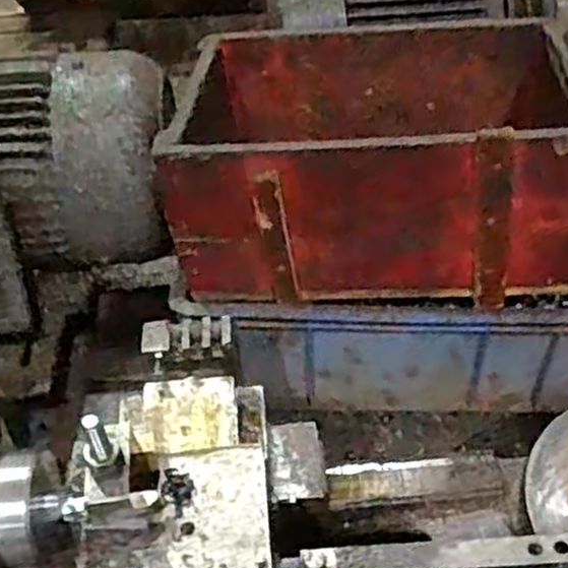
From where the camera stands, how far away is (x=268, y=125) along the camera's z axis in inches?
32.45

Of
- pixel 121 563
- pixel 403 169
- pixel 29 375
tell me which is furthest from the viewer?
pixel 29 375

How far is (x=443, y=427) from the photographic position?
2.447 ft

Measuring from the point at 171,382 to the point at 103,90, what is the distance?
259 millimetres

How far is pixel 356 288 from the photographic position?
2.200 ft

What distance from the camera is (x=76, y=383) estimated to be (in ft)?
2.53

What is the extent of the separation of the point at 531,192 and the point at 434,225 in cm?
8.1

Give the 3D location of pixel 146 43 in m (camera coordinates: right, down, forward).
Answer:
(-0.263, -0.463, 1.516)

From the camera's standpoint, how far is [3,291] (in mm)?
636

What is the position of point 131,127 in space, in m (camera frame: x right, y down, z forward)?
(-0.128, -0.132, 0.664)

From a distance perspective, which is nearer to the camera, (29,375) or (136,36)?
(29,375)

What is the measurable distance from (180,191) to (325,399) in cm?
26.9

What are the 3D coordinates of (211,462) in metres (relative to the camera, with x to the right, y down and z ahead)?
(-0.046, 0.115, 0.493)

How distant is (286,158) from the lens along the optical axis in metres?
0.61

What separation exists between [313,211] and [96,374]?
305 mm

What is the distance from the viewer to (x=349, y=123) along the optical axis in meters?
0.82

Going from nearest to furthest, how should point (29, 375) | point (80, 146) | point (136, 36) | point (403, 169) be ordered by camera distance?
point (403, 169), point (80, 146), point (29, 375), point (136, 36)

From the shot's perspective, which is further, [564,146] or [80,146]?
[80,146]

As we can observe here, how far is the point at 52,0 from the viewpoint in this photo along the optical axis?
49.39 inches

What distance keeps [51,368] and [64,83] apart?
0.871ft

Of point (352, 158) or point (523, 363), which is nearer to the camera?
point (352, 158)

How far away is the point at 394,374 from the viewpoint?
721 mm

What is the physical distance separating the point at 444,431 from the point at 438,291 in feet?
0.53
